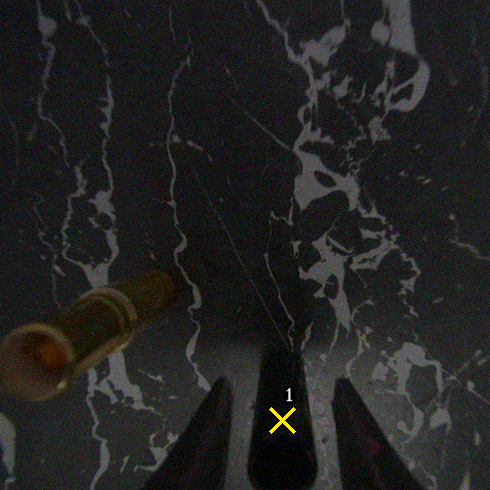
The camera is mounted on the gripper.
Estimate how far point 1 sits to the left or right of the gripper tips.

Left by 1 mm

